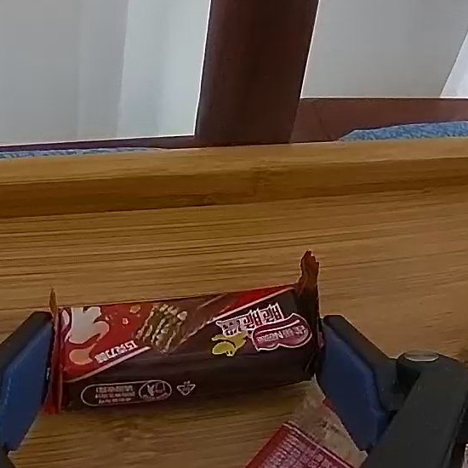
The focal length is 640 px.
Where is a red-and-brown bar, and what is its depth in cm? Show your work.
Position in the image: (185, 356)
Edge pixels: (175, 298), (193, 400)
Apparent size = sqrt((193 - 175)**2 + (400 - 298)**2) = 104 px
Physical size ~ 2.5 cm
Depth = focal length * physical size / apparent size = 640 * 2.5 / 104 = 15.4 cm
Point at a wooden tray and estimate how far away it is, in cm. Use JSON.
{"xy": [109, 181], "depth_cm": 20.0}
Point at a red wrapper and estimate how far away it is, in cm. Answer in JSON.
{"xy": [288, 466], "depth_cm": 14.3}
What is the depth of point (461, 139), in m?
0.233
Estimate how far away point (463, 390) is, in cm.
8.7
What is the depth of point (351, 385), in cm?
11.5
